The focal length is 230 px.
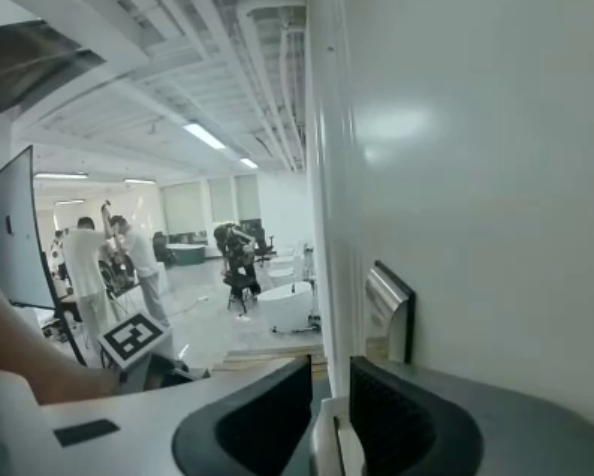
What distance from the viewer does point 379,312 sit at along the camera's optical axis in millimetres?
143

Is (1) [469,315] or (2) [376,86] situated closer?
(1) [469,315]

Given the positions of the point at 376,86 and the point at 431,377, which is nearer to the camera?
the point at 431,377

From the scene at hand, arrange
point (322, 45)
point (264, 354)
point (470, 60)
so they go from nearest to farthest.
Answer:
point (470, 60), point (322, 45), point (264, 354)

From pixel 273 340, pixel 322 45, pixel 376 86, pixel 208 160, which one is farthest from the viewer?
pixel 208 160

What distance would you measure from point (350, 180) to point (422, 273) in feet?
0.51

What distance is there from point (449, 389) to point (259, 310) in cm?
348.3

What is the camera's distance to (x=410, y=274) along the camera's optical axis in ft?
0.38

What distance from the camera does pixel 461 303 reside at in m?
0.07

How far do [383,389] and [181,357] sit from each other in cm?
287.3

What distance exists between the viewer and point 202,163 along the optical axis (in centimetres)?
408.4

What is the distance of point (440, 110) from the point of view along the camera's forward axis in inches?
2.85

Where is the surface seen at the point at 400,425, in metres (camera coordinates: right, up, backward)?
(0.035, -0.067, -0.060)

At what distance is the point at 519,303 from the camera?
0.144ft

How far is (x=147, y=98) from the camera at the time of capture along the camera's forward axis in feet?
6.39

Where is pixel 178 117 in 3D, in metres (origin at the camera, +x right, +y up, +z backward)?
(-1.475, 1.467, -2.498)

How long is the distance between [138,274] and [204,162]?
7.729ft

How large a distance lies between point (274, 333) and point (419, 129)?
2.90 m

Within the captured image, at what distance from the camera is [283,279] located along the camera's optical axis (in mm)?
3572

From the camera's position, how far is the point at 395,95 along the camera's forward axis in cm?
11.0

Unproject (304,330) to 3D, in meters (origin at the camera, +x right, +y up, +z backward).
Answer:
(0.077, -1.144, -2.685)

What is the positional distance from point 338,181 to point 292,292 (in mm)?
2521

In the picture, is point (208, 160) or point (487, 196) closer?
point (487, 196)
